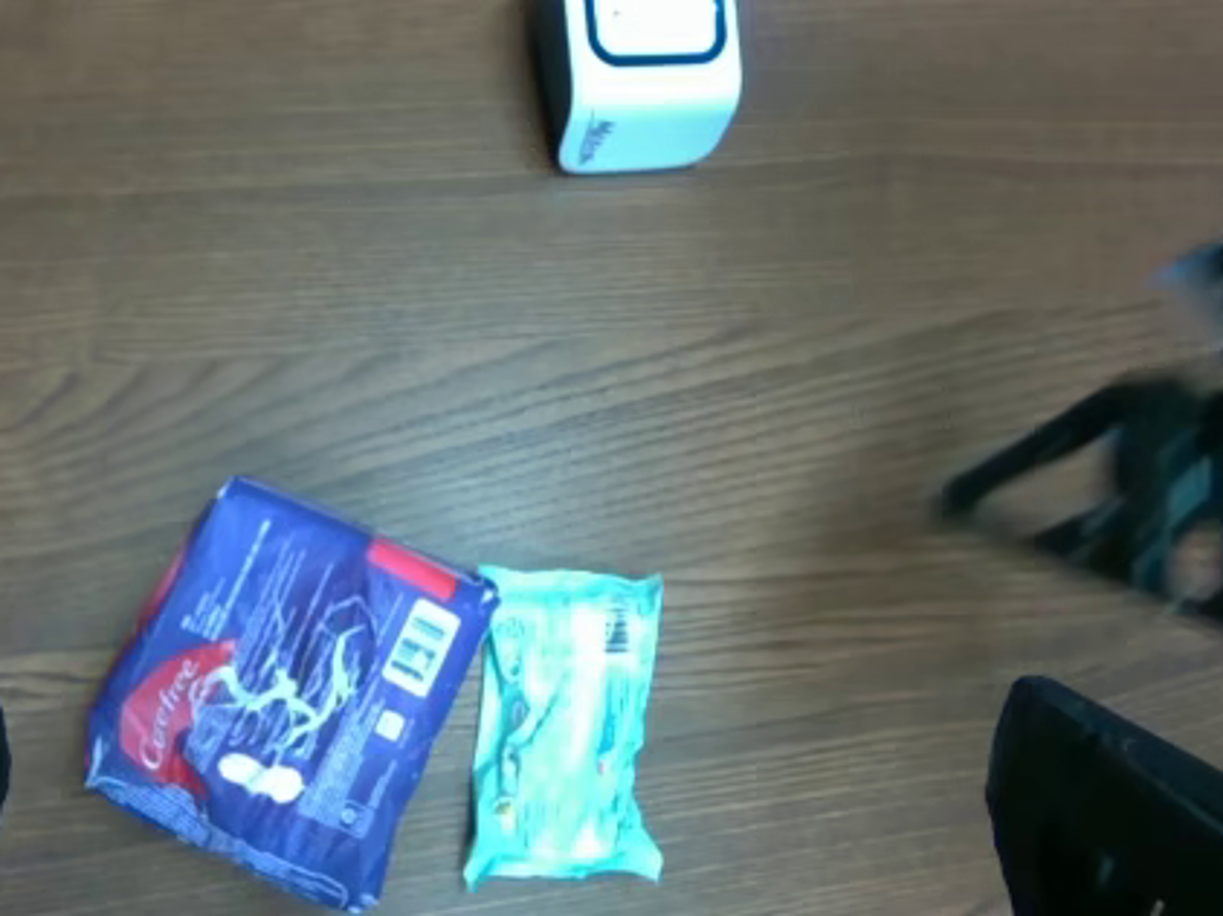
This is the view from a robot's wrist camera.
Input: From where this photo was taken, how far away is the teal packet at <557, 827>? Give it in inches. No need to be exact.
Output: I'd estimate 15 in.
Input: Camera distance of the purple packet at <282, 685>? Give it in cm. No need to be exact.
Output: 34 cm or so.
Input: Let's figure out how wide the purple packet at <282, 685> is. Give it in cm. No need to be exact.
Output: My estimate is 12 cm.
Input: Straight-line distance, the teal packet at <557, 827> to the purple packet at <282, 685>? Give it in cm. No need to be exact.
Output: Estimated: 13 cm.
